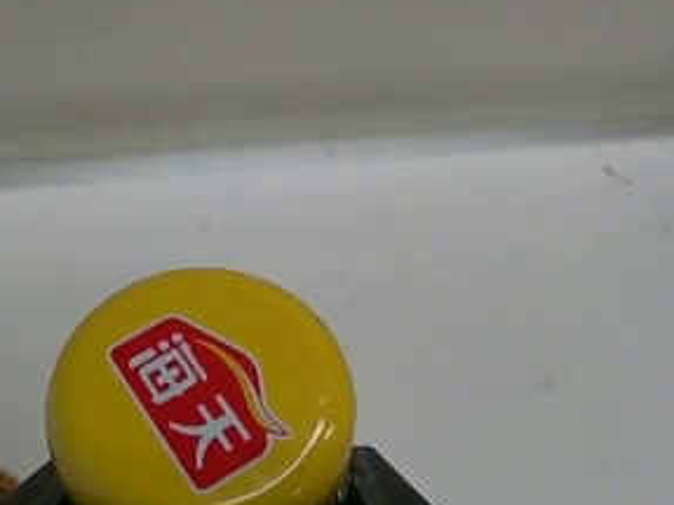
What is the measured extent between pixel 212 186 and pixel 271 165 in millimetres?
34

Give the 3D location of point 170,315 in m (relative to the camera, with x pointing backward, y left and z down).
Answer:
(-0.115, 0.021, 0.008)

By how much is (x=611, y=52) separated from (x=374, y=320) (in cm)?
20.1

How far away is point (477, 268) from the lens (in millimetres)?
464

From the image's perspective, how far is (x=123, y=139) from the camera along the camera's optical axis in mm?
483

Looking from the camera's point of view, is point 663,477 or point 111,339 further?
point 663,477

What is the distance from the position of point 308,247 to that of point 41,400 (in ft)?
0.488

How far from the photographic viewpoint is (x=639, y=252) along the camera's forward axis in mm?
487

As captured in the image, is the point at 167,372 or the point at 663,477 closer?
the point at 167,372

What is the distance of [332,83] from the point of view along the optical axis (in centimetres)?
48.7

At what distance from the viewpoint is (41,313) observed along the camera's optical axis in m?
0.412

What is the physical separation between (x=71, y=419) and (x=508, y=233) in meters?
0.395

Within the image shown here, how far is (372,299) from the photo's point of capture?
0.444 m

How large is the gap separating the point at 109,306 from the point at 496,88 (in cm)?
42.5

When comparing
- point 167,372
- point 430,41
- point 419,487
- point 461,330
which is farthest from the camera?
point 430,41

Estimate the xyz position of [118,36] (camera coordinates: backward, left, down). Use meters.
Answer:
(-0.429, 0.101, -0.099)

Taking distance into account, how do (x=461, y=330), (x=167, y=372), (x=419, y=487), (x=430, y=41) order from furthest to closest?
1. (x=430, y=41)
2. (x=461, y=330)
3. (x=419, y=487)
4. (x=167, y=372)

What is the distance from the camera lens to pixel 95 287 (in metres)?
0.425

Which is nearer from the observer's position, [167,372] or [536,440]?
[167,372]

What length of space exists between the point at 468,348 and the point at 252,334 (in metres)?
0.331

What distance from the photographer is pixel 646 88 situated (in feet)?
1.786

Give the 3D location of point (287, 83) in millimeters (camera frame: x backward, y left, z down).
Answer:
(-480, 26, -85)

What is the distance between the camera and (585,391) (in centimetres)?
43.2
